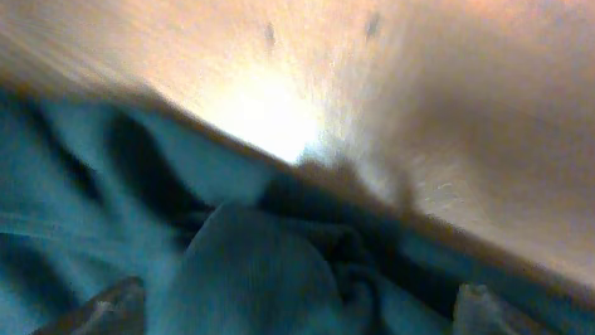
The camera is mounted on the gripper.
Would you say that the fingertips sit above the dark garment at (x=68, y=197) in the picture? no
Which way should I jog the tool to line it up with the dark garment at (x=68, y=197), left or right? left
